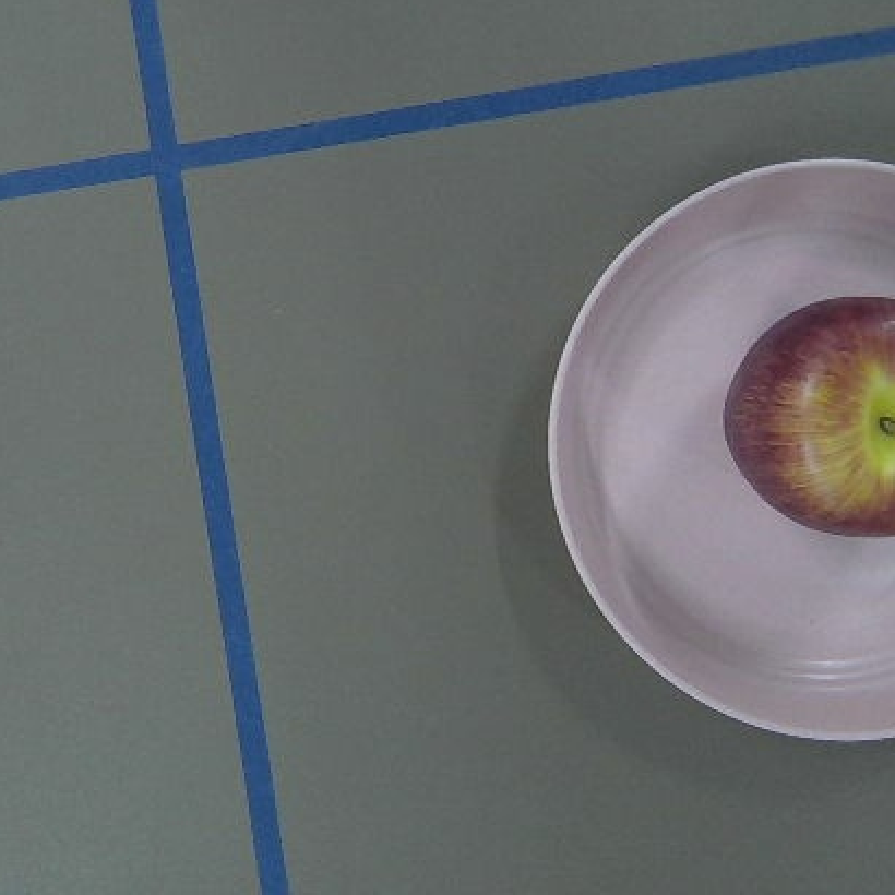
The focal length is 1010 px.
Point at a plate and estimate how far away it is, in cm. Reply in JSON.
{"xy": [813, 634], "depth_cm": 36.8}
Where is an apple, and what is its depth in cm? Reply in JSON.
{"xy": [861, 409], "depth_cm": 30.7}
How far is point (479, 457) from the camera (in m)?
0.380
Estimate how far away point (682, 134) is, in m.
0.385
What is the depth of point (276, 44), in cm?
39.1
